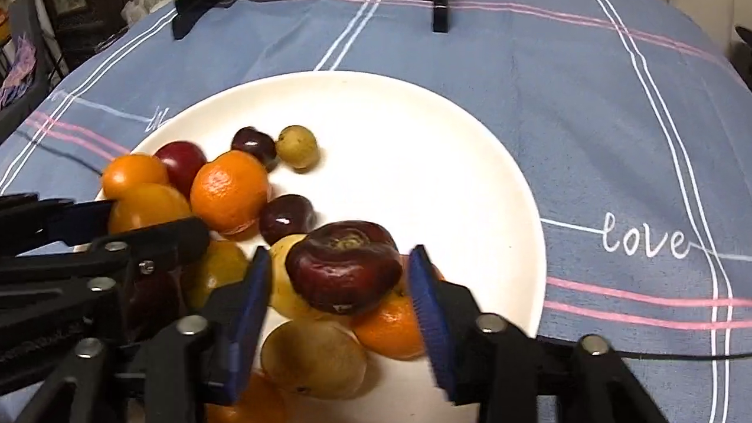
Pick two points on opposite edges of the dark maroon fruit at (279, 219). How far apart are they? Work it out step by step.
True size ~ 2.9 cm
Edges: (259, 226), (313, 208)
Apparent size = sqrt((313 - 259)**2 + (226 - 208)**2) = 57 px
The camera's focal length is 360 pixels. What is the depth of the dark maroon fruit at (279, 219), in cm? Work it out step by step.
Distance = focal length * true size / apparent size = 360 * 2.9 / 57 = 18.3 cm
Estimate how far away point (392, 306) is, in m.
0.13
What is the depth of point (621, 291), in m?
0.14
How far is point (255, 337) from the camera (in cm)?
8.4
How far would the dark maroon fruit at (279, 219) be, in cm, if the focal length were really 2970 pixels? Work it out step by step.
Distance = focal length * true size / apparent size = 2970 * 2.9 / 57 = 151.1 cm
